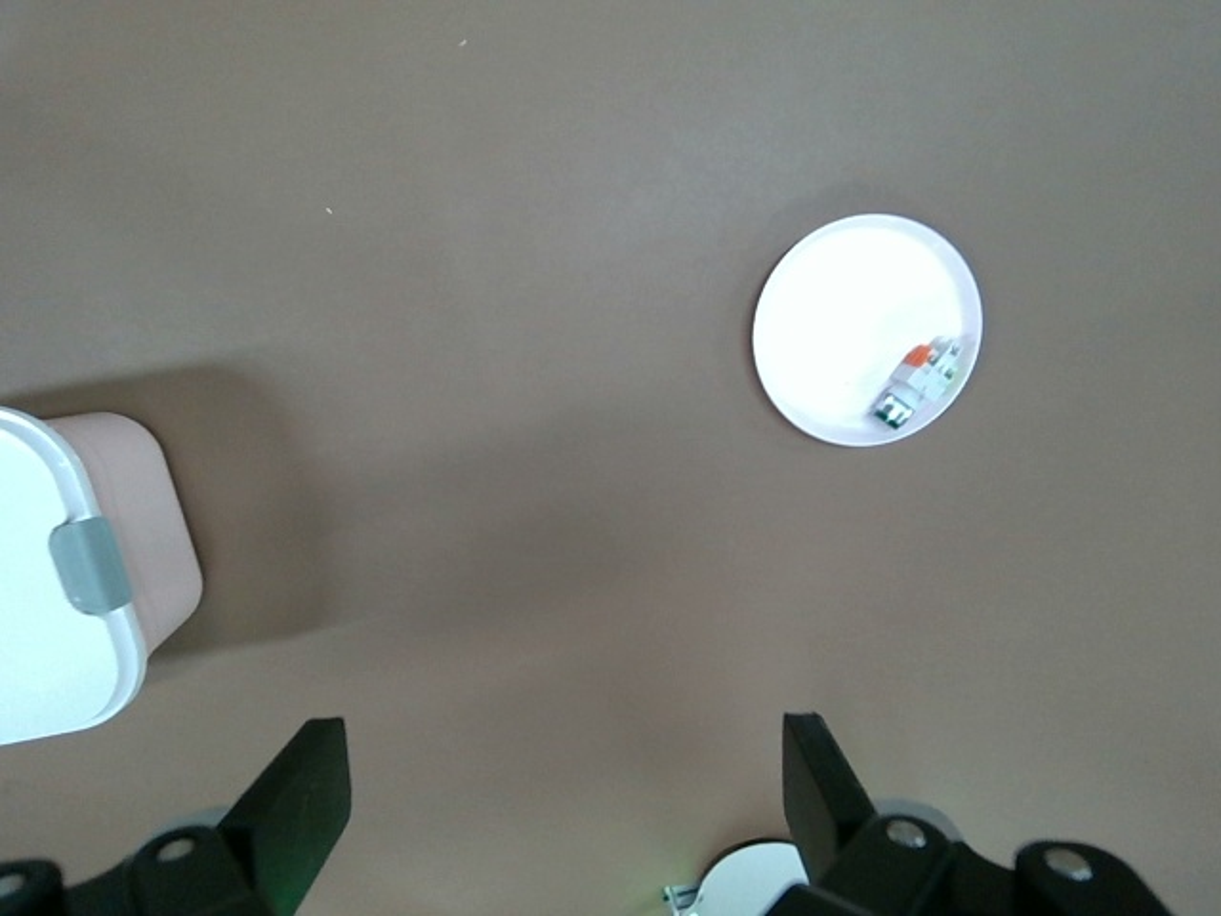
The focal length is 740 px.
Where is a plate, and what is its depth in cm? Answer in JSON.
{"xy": [840, 334], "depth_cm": 60.7}
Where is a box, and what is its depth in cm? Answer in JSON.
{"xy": [60, 594], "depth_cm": 49.6}
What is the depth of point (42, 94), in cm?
57.2
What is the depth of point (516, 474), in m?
0.64
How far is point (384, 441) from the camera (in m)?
0.63
